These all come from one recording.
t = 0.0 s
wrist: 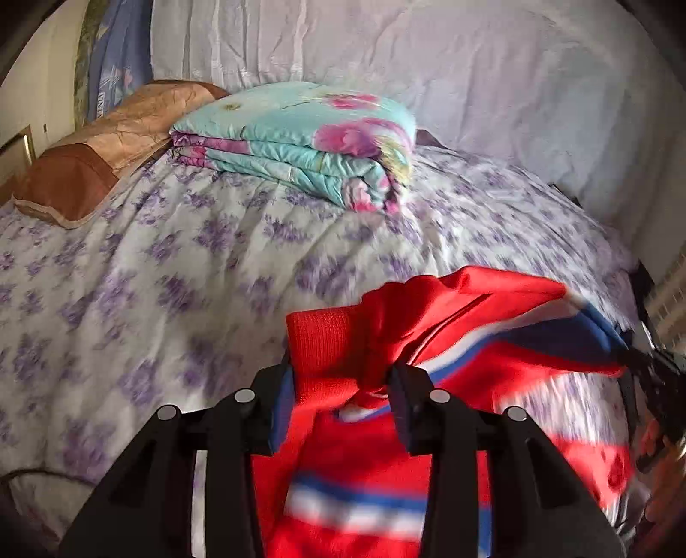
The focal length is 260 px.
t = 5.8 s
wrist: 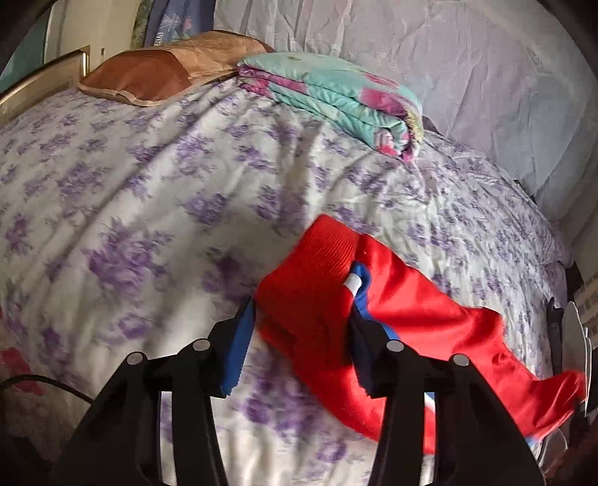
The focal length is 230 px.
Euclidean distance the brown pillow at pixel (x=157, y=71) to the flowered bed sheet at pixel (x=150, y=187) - 0.334 metres
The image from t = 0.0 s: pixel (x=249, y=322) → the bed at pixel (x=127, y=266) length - 0.166 metres
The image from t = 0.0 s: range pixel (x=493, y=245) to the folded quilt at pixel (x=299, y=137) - 0.409 metres
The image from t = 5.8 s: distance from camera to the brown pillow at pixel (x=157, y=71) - 0.289 metres
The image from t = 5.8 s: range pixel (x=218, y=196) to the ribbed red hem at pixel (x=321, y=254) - 0.123 metres
